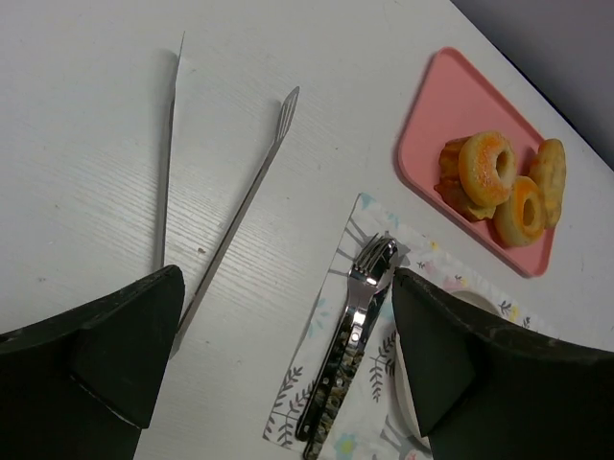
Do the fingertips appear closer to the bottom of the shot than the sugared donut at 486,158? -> yes
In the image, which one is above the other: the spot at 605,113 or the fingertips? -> the spot at 605,113
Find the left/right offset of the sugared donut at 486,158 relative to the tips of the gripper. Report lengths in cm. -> 22.2 centimetres right
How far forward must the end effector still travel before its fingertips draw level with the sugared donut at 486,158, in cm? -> 26.5 centimetres
